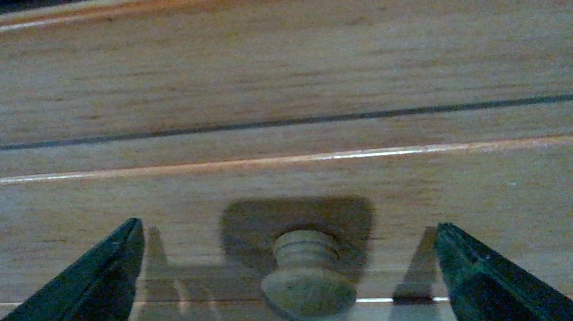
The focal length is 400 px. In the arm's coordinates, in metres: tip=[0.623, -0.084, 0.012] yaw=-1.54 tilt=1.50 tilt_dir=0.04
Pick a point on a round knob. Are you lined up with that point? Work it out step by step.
Round knob: at (308, 274)
Where the gripper would land if lowered vertically: (287, 235)
Offset right in the picture ≈ 0.004 m
Offset up in the picture ≈ -0.009 m
Picture right, in the arm's axes = (cos(yaw), sin(yaw)) = (cos(-1.54), sin(-1.54)) = (0.031, -1.000)
Picture up, in the arm's axes = (-sin(yaw), cos(yaw)) = (1.000, 0.031)
Move = offset right × picture right + offset up × picture up = 0.004 × (0.031, -1.000) + (-0.009) × (1.000, 0.031) = (-0.009, -0.004) m
Target = tip + move = (0.623, -0.084) + (-0.009, -0.004) = (0.614, -0.088) m
Length of the move = √((-0.009)² + (-0.004)²) = 0.010 m
Lined up (within 0.02 m)? 0.010 < 0.02, so yes
